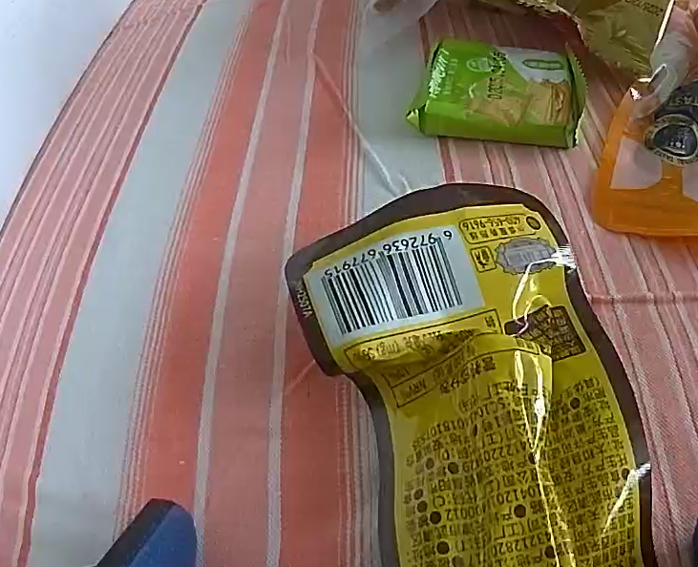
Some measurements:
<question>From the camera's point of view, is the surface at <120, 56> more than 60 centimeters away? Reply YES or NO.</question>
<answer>NO.</answer>
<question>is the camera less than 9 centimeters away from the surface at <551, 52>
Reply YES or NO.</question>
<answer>NO.</answer>
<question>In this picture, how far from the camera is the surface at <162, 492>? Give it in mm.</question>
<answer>119</answer>
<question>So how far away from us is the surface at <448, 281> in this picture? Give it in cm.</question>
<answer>11.9</answer>
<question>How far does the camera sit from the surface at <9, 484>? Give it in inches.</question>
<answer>4.9</answer>
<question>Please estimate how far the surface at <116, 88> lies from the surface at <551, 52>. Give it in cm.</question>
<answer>17.8</answer>
